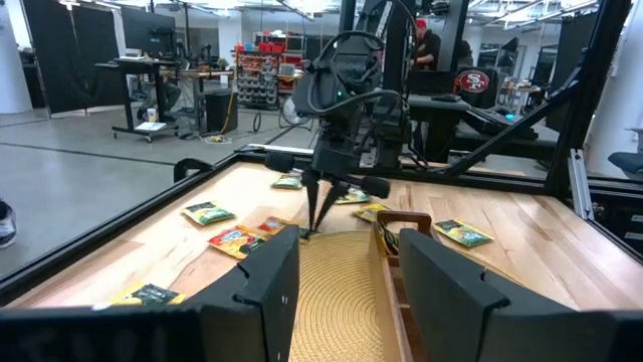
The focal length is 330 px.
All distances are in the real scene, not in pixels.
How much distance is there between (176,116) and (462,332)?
4.00 metres

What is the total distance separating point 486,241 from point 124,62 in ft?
12.98

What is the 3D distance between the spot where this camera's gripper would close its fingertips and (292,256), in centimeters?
3.1

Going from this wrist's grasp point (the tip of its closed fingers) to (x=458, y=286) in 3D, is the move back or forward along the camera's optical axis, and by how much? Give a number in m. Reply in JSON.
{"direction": "back", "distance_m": 0.040}

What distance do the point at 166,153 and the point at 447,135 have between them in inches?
106.41

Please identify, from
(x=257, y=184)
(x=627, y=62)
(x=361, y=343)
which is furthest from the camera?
(x=627, y=62)

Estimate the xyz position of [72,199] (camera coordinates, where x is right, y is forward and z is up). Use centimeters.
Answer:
(-164.7, 210.6, -10.3)

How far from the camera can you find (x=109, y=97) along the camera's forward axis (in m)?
3.87

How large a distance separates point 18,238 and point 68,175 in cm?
88.5

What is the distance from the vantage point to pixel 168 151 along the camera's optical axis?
9.785ft

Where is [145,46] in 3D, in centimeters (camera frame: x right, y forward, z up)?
(-192.2, 345.4, 146.8)

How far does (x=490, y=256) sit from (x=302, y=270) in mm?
261

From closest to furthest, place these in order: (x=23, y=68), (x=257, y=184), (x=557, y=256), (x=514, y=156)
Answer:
(x=557, y=256)
(x=257, y=184)
(x=514, y=156)
(x=23, y=68)

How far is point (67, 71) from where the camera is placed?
141.14 inches

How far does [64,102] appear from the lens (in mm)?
3649

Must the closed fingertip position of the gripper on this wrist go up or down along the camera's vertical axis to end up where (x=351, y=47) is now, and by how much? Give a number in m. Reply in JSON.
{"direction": "up", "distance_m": 0.196}

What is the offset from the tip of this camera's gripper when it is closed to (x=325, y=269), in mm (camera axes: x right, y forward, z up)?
(-10, 290, -87)

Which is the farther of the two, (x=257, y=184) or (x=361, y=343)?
(x=257, y=184)

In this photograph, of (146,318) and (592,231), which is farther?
(592,231)

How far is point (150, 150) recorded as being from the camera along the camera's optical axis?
2990 millimetres

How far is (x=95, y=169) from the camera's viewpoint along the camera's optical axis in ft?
8.39

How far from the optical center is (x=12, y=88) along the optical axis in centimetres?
361.2

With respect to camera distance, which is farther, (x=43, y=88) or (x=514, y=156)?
(x=43, y=88)

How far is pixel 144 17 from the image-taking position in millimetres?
3396

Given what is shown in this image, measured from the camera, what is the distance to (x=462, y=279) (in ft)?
0.23

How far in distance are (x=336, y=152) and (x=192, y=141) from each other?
10.418 ft

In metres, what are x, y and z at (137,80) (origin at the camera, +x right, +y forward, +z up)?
(-2.094, 3.605, 1.149)
